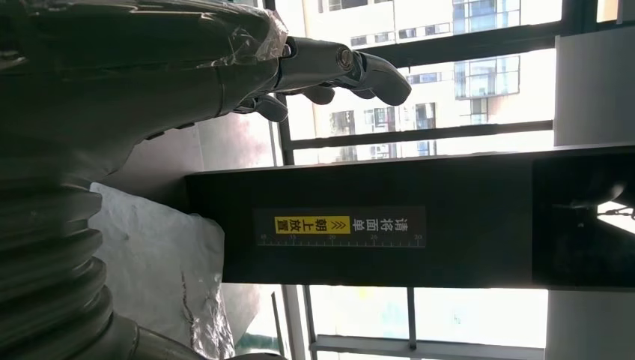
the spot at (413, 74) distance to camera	2.18m
